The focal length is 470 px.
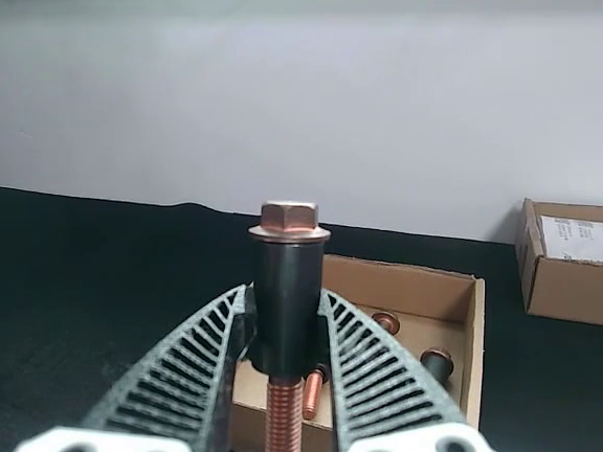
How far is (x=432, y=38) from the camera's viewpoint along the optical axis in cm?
39.8

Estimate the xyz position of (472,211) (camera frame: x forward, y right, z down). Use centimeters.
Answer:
(44.9, 16.1, -1.3)

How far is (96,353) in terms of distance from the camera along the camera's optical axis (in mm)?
333

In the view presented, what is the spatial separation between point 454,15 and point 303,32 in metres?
0.130

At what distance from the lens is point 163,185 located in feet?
1.783

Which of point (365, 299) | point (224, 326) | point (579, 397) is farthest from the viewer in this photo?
point (365, 299)

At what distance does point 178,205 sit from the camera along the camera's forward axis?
554mm

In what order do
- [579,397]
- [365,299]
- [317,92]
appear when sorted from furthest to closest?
[317,92], [365,299], [579,397]

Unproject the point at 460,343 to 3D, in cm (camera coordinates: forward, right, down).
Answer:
(32.9, 10.9, 8.1)

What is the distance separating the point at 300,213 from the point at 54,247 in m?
0.435

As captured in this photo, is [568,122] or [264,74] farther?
[264,74]

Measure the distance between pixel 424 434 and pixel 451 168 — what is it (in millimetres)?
388

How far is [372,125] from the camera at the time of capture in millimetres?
444

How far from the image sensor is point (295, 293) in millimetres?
119

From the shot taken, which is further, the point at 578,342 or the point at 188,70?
the point at 188,70

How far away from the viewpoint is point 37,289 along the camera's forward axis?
1.338 ft

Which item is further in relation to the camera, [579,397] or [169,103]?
[169,103]

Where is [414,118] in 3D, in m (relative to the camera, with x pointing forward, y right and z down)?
(0.430, 0.101, -0.097)

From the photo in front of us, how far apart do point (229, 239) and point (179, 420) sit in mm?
396

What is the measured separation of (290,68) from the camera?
44.6 cm

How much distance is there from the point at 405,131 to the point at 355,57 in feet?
0.264

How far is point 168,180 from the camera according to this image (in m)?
0.539

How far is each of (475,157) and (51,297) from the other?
0.385 metres
